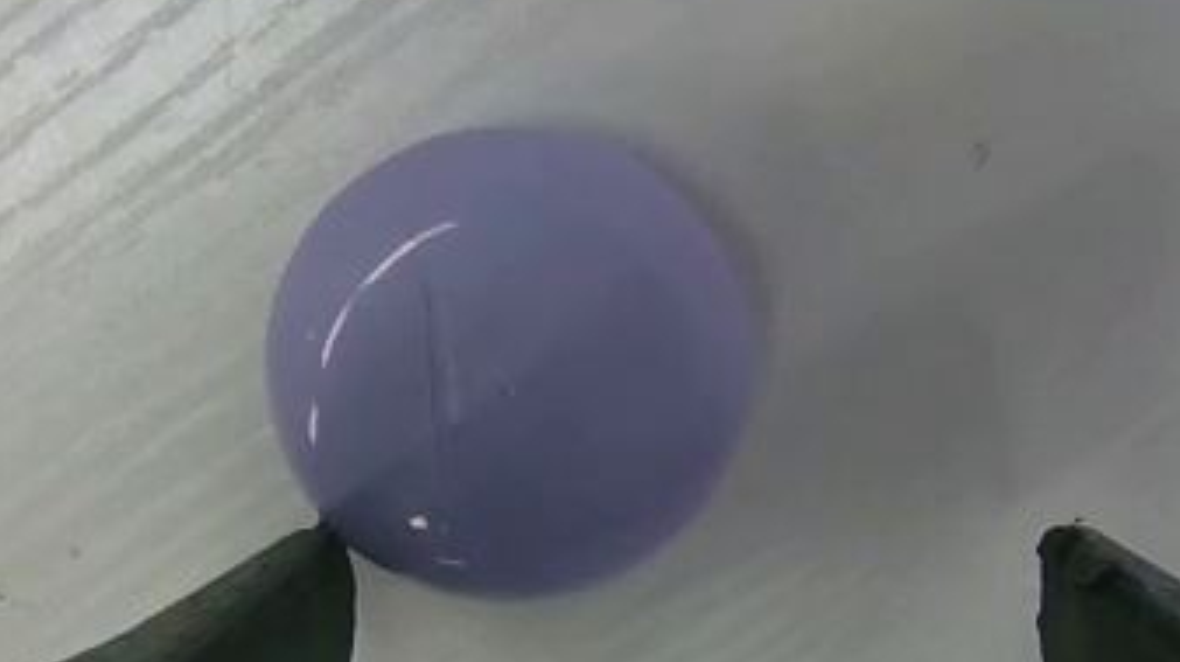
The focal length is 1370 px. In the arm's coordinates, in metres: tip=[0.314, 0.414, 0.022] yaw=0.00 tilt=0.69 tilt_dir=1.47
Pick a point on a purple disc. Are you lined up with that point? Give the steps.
Purple disc: at (512, 334)
Where the gripper would land, going straight down: (688, 533)
Error right in the picture ~ -0.019 m
Error up in the picture ~ 0.025 m
Picture right, in the arm's axes = (cos(yaw), sin(yaw)) = (cos(0.00), sin(0.00)) = (1.000, 0.000)
Picture up, in the arm's axes = (-sin(yaw), cos(yaw)) = (0.000, 1.000)
Move = error right * picture right + error up * picture up = -0.019 * (1.000, 0.000) + 0.025 * (0.000, 1.000) = (-0.019, 0.025) m
Goal = tip + move = (0.314, 0.414) + (-0.019, 0.025) = (0.295, 0.439) m
Length of the move = sqrt((-0.019)**2 + 0.025**2) = 0.031 m
Lined up (within 0.02 m)? 0.031 >= 0.02, so no
